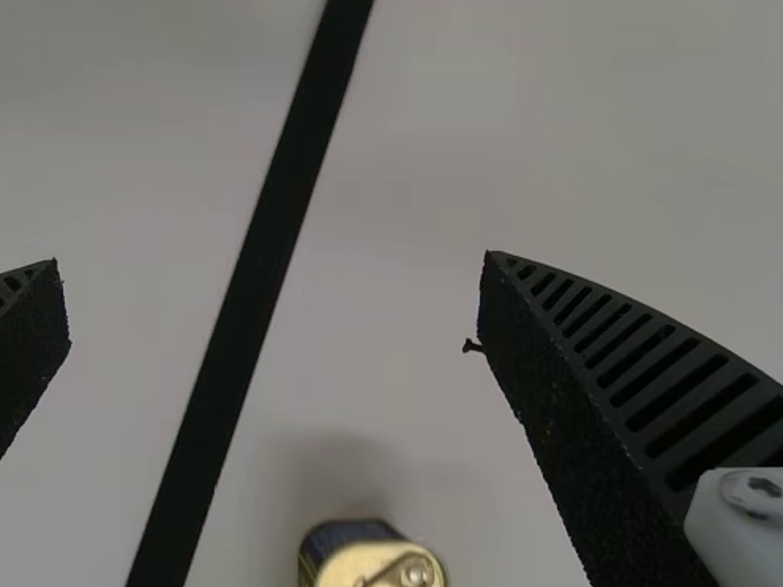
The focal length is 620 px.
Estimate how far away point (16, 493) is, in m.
0.267
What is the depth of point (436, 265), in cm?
31.4
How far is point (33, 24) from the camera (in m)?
0.292
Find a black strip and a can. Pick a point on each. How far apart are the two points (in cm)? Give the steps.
Black strip: pixel (157, 579), depth ≈ 27.2 cm
Can: pixel (370, 584), depth ≈ 23.5 cm
Offset in the image plane ≈ 9.2 cm
Depth offset = 27.2 − 23.5 = 3.7 cm
Total distance = √(offset in the image plane² + depth offset²) = √(9.2² + 3.7²) = 9.9 cm
